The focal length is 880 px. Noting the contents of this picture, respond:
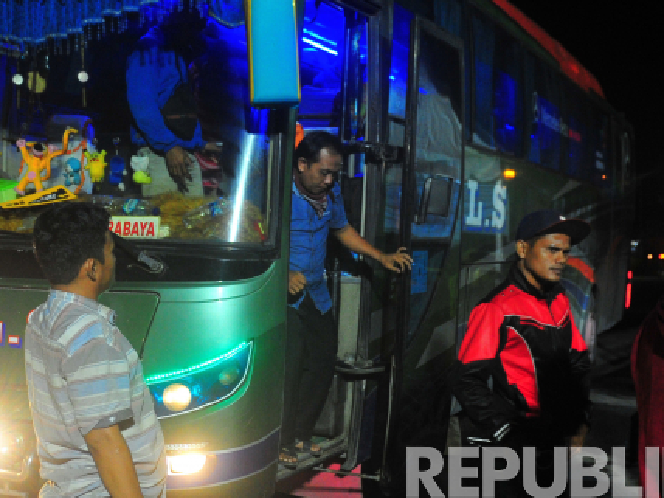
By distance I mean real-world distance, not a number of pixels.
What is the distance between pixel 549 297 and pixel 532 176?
4445 mm

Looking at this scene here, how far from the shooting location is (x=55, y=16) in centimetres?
460

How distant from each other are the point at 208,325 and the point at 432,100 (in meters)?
2.39

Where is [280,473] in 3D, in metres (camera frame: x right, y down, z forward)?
(-0.27, 1.19, 4.63)

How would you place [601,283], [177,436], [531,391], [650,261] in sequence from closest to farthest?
1. [531,391]
2. [177,436]
3. [601,283]
4. [650,261]

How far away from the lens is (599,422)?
28.0 ft

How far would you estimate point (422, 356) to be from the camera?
564 centimetres

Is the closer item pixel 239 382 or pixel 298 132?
pixel 239 382

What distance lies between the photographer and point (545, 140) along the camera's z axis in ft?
27.4

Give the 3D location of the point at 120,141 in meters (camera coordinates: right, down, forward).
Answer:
(-1.11, -0.56, 4.63)

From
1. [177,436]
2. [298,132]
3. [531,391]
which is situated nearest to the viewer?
[531,391]

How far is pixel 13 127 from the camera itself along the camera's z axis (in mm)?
5013

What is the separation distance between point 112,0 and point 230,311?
1714mm

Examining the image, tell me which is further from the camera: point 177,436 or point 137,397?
point 177,436

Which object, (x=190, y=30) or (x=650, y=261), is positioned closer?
(x=190, y=30)

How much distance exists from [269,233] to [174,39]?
110 centimetres

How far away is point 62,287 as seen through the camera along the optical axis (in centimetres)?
252

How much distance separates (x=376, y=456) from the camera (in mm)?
4892

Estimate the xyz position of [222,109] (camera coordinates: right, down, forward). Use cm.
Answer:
(-53, -68, 430)

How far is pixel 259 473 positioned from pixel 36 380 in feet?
6.19

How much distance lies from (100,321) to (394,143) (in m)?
3.20

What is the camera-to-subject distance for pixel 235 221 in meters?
4.22

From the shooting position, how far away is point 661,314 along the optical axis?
2.27 meters
